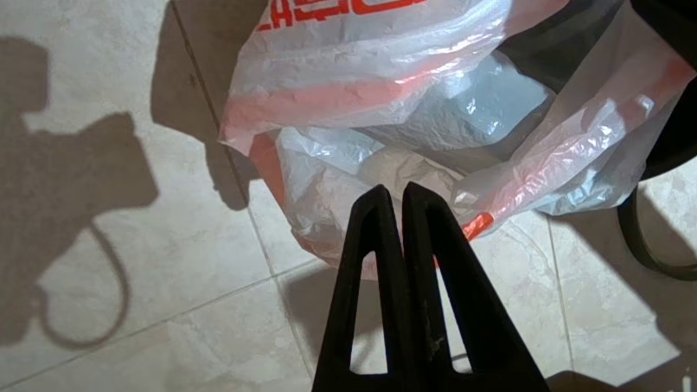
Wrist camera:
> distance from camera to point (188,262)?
The camera is 51.7 cm from point (188,262).
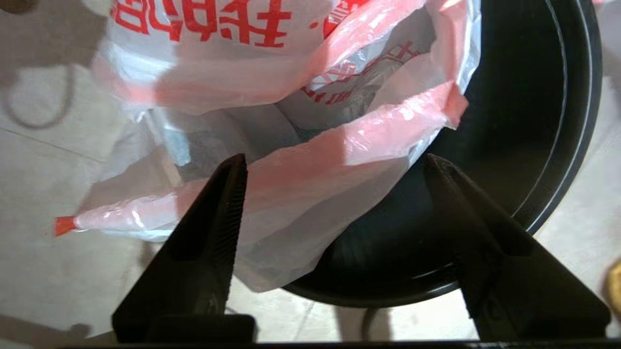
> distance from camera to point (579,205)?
The camera is 50.3 cm from point (579,205).
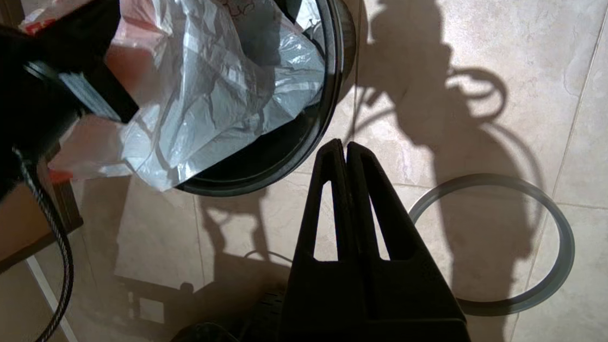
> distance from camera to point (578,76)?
The camera is 43.6 cm from point (578,76).
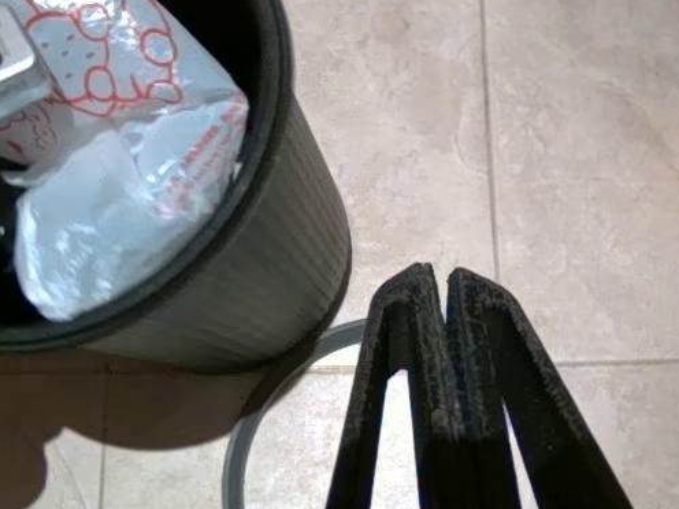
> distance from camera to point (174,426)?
The camera is 66.8 cm from point (174,426).
